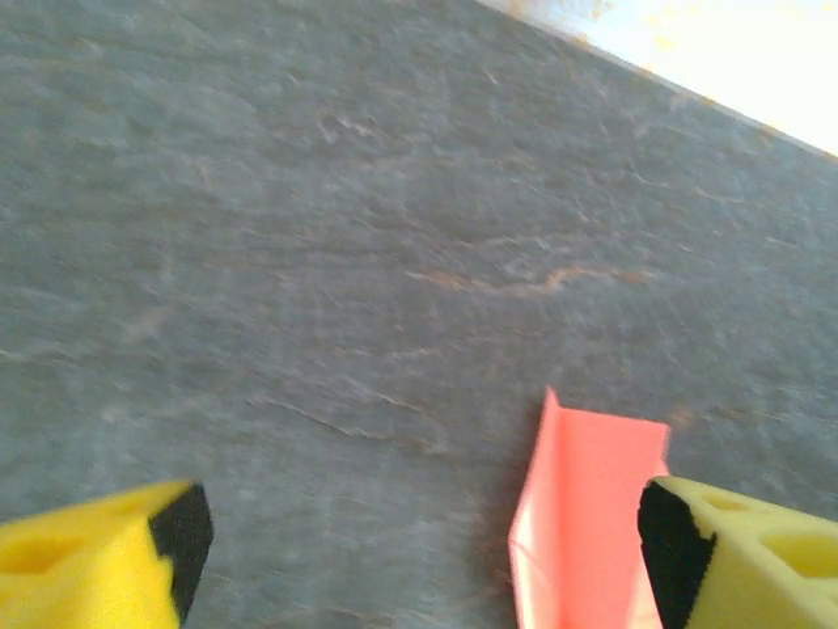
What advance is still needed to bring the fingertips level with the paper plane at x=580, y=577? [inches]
About 4 in
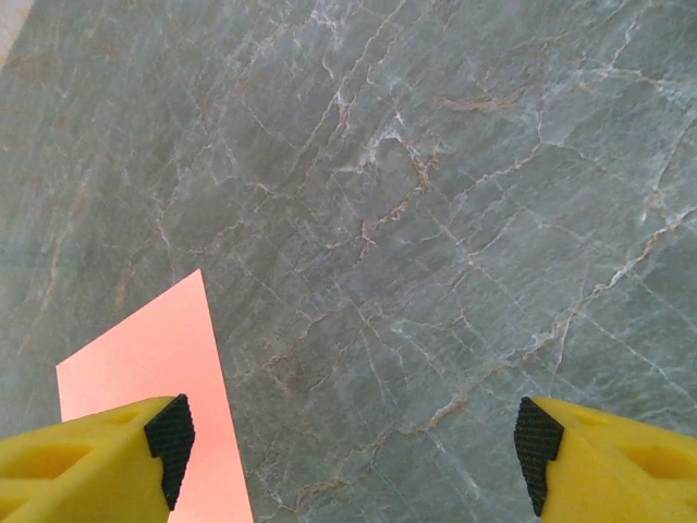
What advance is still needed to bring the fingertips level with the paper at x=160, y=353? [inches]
About 5 in
